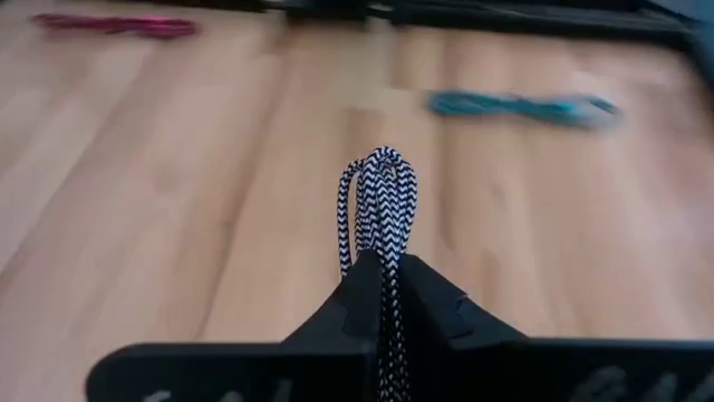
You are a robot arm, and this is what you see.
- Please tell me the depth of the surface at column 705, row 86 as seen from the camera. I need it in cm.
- It's roughly 33.6 centimetres from the lens.
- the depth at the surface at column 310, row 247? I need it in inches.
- Close to 9.6 inches.
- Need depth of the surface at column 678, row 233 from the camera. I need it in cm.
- 25.3 centimetres.
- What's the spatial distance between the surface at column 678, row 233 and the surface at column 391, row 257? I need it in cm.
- Roughly 26.7 centimetres.
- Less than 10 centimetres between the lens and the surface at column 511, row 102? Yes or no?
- no
